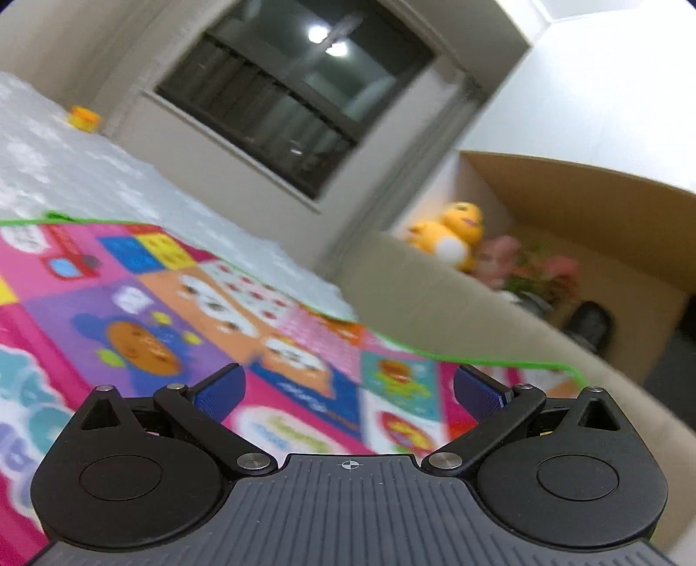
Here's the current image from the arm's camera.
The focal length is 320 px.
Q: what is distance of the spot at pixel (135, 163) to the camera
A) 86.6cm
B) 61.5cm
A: A
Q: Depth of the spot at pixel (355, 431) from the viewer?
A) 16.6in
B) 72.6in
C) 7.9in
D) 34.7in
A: A
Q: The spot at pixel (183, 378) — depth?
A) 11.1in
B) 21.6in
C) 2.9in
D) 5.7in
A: A
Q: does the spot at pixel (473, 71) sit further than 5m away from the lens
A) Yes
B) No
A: B
